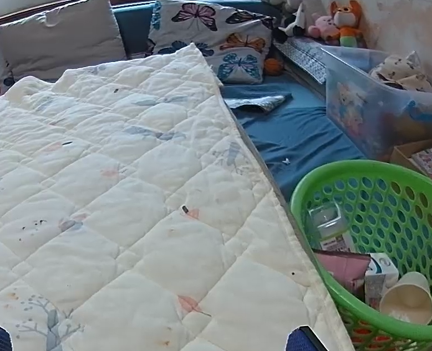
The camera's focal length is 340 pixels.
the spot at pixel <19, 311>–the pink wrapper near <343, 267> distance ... 30.6 cm
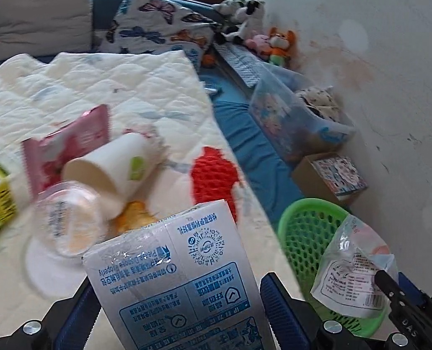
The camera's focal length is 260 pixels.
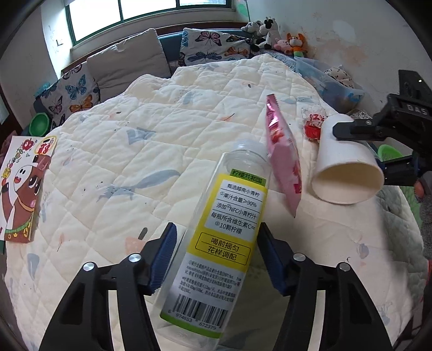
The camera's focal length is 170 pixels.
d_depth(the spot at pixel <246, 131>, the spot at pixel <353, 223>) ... 7.6 cm
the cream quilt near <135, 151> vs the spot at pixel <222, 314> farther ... The cream quilt near <135, 151>
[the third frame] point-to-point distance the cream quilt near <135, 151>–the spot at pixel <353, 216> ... 28.9 cm
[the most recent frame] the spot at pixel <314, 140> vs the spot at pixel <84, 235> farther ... The spot at pixel <314, 140>
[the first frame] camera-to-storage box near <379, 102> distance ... 88.4 cm
